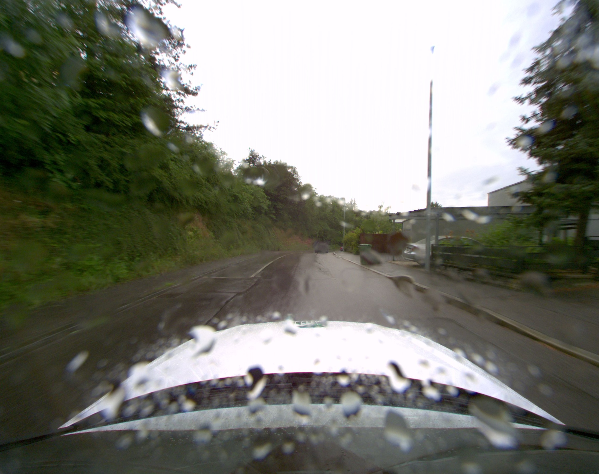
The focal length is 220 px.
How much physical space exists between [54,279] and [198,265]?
5790 mm

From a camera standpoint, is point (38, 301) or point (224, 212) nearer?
point (38, 301)

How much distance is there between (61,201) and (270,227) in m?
30.6

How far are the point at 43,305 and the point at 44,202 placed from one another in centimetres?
293

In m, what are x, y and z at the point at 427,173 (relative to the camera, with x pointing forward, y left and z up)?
(8.12, -4.48, 2.21)

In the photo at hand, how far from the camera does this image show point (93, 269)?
5.95 metres

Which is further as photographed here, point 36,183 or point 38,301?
point 36,183

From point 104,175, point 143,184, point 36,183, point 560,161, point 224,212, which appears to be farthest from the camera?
point 224,212

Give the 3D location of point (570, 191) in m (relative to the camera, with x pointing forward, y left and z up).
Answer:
(4.95, -5.90, 0.96)

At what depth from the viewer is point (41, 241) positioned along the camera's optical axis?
5343 millimetres

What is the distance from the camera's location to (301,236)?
55.6 m

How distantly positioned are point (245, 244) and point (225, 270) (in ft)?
36.9

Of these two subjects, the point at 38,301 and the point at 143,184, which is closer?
the point at 38,301

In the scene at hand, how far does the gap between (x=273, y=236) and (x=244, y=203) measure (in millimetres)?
11306

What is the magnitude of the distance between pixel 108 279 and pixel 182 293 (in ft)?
7.63

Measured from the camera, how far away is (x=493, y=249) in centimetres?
589

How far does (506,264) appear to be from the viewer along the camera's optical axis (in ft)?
17.9

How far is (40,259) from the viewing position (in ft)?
16.5

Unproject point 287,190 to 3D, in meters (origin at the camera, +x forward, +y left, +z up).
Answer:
(39.87, 2.96, 7.92)

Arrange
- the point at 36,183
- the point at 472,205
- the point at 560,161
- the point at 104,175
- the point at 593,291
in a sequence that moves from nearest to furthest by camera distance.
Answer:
the point at 593,291, the point at 560,161, the point at 36,183, the point at 104,175, the point at 472,205

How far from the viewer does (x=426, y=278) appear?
23.1 ft

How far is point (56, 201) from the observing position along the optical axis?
19.8 feet

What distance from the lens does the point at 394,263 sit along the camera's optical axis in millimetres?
11353
